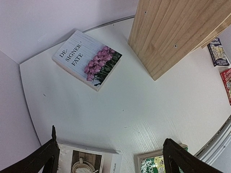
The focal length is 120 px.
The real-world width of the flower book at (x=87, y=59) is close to 158 millimetres.
